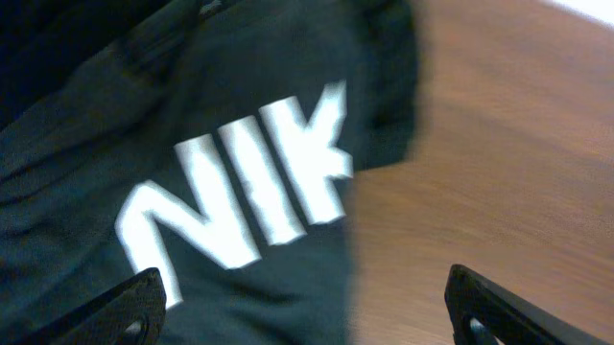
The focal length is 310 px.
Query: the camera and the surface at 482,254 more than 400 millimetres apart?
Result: No
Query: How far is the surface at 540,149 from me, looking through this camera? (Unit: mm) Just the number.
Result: 256
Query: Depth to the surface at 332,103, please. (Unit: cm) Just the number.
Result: 21.8
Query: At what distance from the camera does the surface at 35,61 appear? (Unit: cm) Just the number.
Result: 20.1
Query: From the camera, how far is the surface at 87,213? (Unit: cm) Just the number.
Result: 18.8
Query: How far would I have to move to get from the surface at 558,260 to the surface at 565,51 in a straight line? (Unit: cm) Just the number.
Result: 19.3
